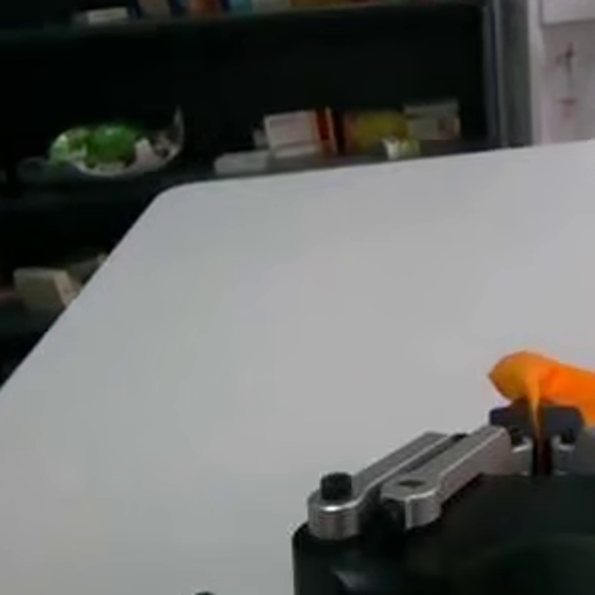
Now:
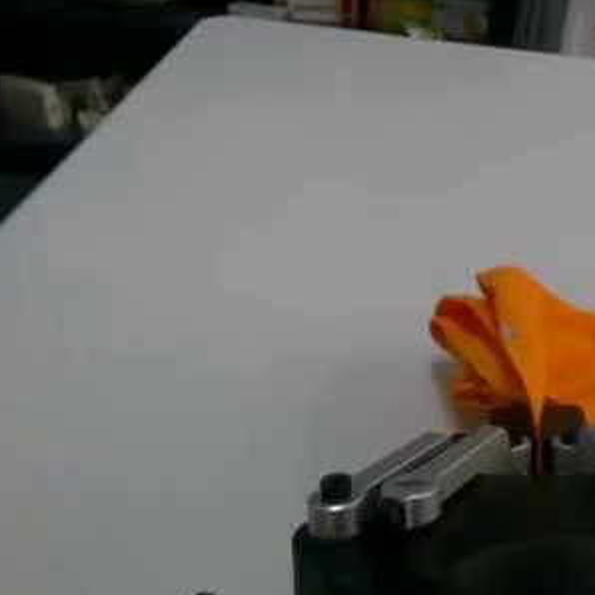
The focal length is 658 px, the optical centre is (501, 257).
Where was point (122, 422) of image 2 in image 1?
out of view
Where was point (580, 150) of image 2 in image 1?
[531, 243]
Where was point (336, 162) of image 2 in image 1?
[287, 310]
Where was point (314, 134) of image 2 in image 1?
[266, 286]
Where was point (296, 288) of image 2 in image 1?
[245, 456]
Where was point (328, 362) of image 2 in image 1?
[276, 533]
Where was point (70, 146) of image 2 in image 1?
hidden
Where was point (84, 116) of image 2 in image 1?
hidden
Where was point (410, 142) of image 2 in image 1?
[361, 273]
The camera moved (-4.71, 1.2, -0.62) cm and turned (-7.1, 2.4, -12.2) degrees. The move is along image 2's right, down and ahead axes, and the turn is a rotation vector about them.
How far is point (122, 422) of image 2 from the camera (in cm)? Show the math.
In image 1: out of view, so can't triangulate
Estimated depth ≈ 23.7 cm
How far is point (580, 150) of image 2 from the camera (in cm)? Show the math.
In image 1: (531, 243)
Lens distortion: small
Without the rotation = (531, 243) rotated by (7.1, -2.4, 12.2) degrees = (515, 165)
Shift in x = 515 − 580 = -65 px
Pixels from centre = 515 − 501 = 14 px
Depth = (focal length × move right − pixels from centre × move ahead) ÷ shift = (658 × (-4.71) − 14 × (-0.62)) ÷ (-65) = (-3099.18 − (-8.68)) ÷ (-65) = -3090.5 ÷ (-65) = 47.5 cm
